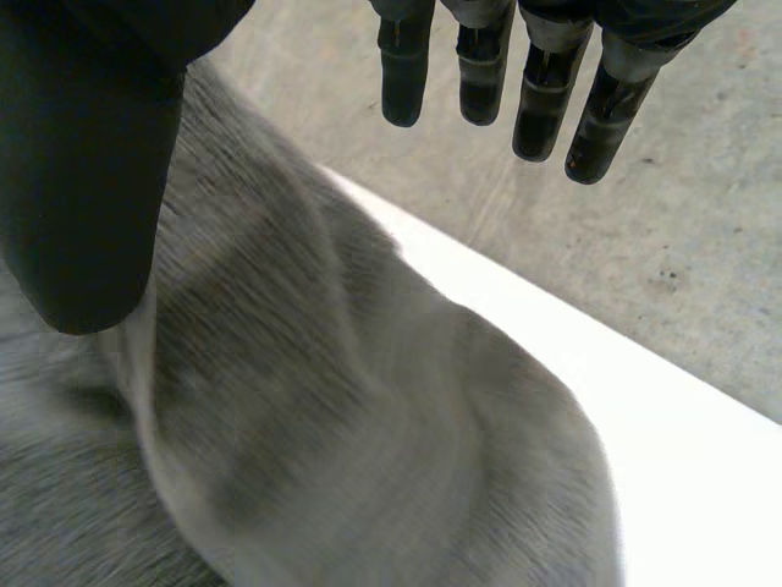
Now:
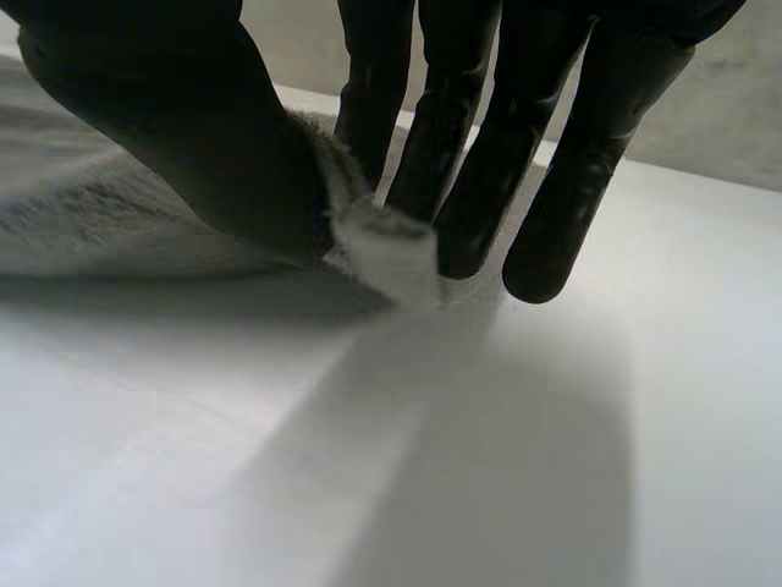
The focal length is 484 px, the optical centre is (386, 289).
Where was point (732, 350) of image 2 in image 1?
out of view
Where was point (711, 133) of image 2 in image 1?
out of view
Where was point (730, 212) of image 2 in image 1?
out of view
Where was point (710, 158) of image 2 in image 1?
out of view
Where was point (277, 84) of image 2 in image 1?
[384, 201]
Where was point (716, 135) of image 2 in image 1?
out of view
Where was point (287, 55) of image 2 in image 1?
[406, 176]
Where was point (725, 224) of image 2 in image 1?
out of view
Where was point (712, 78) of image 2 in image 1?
out of view
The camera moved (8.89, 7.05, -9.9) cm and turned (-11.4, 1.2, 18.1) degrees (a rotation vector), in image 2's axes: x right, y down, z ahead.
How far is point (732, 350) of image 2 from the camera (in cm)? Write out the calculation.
In image 1: out of view, so can't triangulate
Estimated depth: about 30.8 cm
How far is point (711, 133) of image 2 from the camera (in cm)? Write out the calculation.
In image 1: out of view, so can't triangulate
Estimated depth: about 50.8 cm
